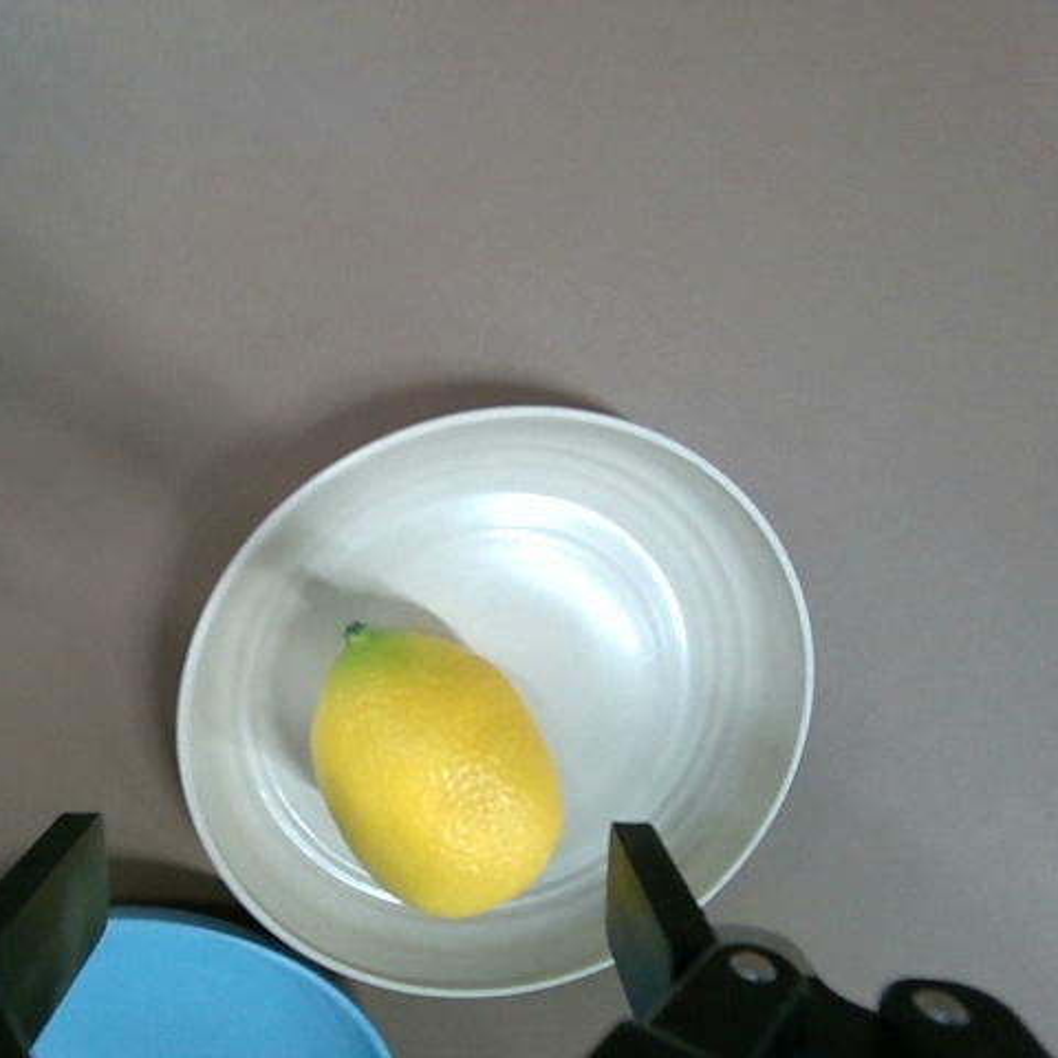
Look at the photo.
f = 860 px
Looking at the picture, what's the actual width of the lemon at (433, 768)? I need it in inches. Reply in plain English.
Edge to edge, the lemon at (433, 768) spans 2.3 in.
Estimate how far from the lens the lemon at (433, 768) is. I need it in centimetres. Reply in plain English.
The camera is separated from the lemon at (433, 768) by 21.1 cm.
